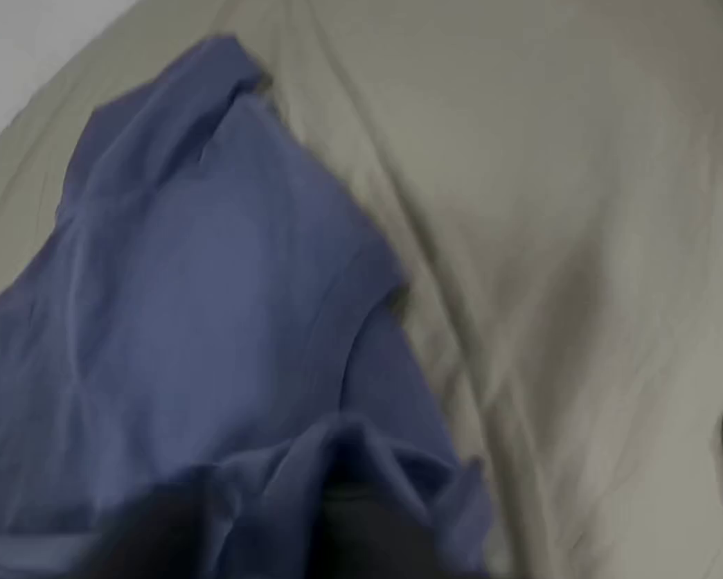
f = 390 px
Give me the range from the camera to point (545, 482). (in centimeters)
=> Point (545, 482) sits about 13.0 cm away.
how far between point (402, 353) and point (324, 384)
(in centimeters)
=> About 3.3 cm, straight-line.
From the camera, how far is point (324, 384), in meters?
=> Close to 0.153 m.
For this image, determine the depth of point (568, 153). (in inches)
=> I'd say 6.7 in.
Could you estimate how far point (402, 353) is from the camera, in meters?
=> Around 0.155 m.
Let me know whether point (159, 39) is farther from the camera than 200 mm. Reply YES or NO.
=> YES.
